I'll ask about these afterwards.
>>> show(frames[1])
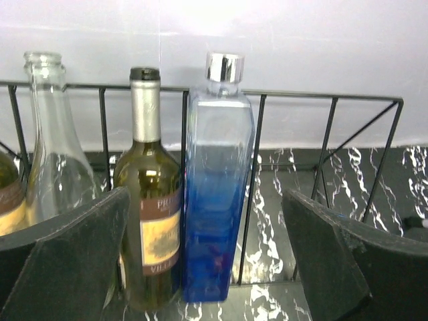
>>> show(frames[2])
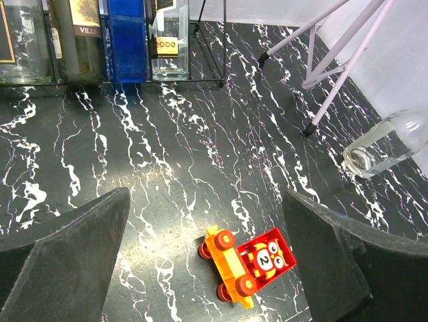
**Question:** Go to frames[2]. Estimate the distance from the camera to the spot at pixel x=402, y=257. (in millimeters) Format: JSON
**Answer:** {"result_mm": 58}

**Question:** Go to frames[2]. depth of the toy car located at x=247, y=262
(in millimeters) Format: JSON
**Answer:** {"result_mm": 388}

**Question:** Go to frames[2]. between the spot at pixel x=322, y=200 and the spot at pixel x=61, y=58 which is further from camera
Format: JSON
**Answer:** {"result": "spot at pixel x=322, y=200"}

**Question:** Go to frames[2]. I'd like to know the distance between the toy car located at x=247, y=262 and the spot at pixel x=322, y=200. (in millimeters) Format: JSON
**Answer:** {"result_mm": 235}

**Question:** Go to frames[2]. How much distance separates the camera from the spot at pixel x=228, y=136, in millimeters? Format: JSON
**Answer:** {"result_mm": 534}

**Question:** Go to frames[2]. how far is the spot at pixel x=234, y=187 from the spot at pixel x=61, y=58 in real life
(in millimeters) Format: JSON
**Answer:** {"result_mm": 358}

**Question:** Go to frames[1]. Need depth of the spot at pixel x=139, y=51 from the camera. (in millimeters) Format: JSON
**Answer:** {"result_mm": 283}

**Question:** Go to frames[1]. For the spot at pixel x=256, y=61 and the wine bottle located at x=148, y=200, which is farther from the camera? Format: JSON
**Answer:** {"result": "spot at pixel x=256, y=61"}

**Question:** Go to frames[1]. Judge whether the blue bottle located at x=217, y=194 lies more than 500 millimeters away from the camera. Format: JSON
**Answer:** {"result": false}

